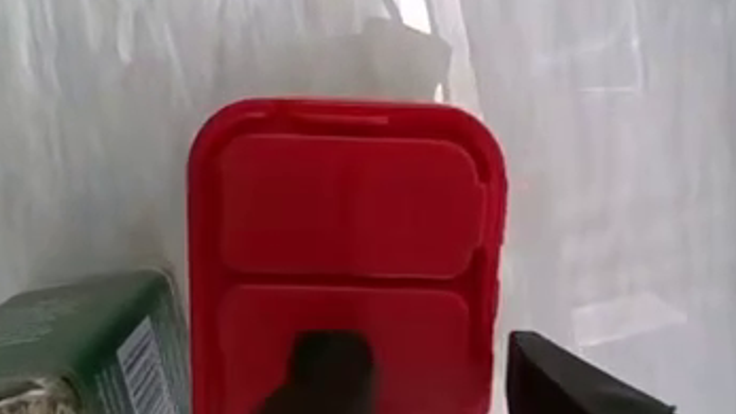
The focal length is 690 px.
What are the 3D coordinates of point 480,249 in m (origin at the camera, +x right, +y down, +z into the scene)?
(0.016, 0.006, 0.098)

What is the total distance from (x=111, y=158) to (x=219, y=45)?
40 millimetres

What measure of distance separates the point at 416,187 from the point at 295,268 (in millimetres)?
20

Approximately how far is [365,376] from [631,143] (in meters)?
0.12

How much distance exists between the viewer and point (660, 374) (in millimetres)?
189

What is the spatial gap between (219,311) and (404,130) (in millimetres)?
37

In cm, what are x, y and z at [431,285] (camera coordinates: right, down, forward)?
(0.9, 1.1, 9.8)

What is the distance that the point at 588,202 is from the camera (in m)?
0.18

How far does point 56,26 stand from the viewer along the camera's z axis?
172 mm

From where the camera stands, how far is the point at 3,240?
17.9 centimetres

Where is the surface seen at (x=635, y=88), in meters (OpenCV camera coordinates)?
(0.069, -0.030, 0.178)

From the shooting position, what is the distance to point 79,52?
6.79 inches

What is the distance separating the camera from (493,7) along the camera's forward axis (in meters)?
0.17

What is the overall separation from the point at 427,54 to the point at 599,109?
0.05 m

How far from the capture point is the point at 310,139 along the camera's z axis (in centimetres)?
9.6

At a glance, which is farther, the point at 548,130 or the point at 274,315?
the point at 548,130

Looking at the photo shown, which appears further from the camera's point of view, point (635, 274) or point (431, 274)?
point (635, 274)

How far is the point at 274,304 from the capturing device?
0.10 meters

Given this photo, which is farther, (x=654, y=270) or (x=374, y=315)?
(x=654, y=270)

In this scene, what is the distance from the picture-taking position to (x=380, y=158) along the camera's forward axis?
9.6 cm

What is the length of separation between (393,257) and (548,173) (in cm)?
9.5
